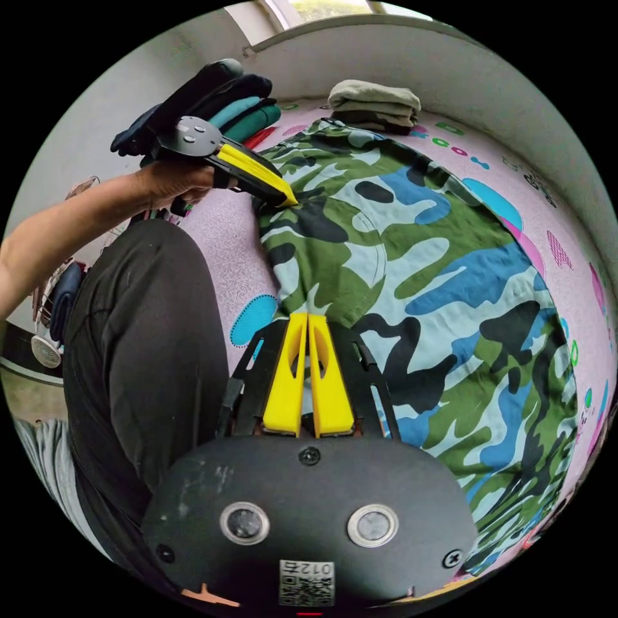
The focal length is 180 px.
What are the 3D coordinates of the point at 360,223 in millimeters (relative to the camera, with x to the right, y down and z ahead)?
(70, -117, 213)

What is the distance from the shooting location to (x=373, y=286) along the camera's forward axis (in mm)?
182

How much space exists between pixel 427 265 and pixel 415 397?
0.474 feet

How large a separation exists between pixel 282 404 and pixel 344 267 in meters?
0.16

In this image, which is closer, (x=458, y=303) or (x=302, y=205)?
(x=458, y=303)

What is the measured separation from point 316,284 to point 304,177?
21.5 cm

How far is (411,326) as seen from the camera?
0.532 feet

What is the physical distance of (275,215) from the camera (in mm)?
231

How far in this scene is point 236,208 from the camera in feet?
1.04

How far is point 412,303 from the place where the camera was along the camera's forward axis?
16.9cm

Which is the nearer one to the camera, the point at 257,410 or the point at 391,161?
the point at 257,410

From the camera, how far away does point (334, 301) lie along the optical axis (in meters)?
0.18

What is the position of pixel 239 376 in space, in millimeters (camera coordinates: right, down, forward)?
(-30, 28, 73)

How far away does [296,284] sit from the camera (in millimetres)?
193

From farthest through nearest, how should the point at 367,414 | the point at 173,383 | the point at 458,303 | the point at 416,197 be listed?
1. the point at 416,197
2. the point at 458,303
3. the point at 173,383
4. the point at 367,414

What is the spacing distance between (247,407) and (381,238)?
0.22 m

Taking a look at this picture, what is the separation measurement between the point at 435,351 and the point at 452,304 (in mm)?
57

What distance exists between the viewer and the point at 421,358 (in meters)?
0.15

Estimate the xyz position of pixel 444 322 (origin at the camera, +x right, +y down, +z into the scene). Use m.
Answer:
(0.142, 0.009, 0.155)

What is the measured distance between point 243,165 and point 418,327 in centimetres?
25.2

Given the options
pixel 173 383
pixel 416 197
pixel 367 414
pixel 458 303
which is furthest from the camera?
pixel 416 197

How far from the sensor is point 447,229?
0.18 meters
